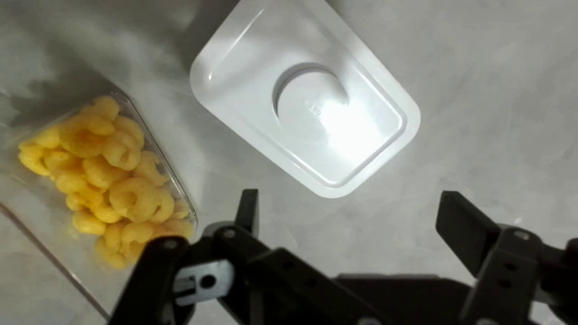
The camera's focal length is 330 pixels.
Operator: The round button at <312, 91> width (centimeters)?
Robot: 4.5cm
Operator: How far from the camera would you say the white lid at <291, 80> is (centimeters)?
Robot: 26.6cm
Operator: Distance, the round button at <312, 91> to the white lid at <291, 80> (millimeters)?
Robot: 19mm
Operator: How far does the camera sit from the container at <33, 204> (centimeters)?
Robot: 30.4cm
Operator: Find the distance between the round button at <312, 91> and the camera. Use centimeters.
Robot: 27.1cm
